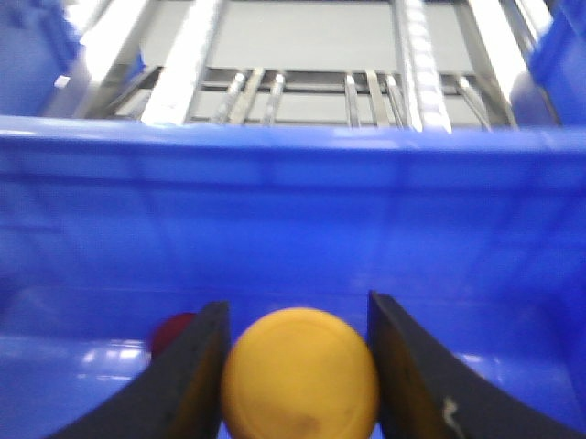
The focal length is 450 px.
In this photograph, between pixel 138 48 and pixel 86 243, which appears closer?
pixel 86 243

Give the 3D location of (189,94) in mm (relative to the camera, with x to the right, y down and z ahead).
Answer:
(-119, -136, 537)

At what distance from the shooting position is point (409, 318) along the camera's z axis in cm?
9.9

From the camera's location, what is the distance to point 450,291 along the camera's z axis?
0.331 meters

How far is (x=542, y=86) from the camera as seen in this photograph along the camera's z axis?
472mm

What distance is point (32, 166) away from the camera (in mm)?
248

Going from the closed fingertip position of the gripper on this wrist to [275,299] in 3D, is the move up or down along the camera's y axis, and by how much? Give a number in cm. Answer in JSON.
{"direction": "down", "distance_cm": 3.7}

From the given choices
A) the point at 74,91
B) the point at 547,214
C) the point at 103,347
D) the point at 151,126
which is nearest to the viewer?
the point at 151,126

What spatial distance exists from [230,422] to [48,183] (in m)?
0.212

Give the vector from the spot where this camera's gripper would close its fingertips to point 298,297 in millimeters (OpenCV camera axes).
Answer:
(4, 36, 227)

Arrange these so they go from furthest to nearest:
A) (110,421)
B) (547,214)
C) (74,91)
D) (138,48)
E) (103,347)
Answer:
(138,48) → (74,91) → (103,347) → (547,214) → (110,421)

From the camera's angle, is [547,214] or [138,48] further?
[138,48]

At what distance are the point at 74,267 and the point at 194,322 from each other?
10.58 inches

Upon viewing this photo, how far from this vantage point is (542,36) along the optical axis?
47.0cm

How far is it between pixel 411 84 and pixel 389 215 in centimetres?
33.2

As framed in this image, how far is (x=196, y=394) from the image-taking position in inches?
3.22

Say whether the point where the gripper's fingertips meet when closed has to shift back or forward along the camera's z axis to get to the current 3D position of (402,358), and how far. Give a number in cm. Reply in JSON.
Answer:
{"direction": "back", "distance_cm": 2.9}

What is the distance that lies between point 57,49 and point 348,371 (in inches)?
21.24

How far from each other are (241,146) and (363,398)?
154 mm

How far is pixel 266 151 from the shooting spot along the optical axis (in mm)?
229

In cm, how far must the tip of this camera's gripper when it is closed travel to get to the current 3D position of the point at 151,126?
15.9

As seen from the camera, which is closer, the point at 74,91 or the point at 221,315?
the point at 221,315

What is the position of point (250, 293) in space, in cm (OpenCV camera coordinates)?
(-3.1, 6.5, 34.6)

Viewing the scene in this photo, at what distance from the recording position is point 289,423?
95 millimetres

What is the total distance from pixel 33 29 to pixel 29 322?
1.001 ft

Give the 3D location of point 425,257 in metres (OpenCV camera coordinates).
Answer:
(0.089, 0.032, 0.298)

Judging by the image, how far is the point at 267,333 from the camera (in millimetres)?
107
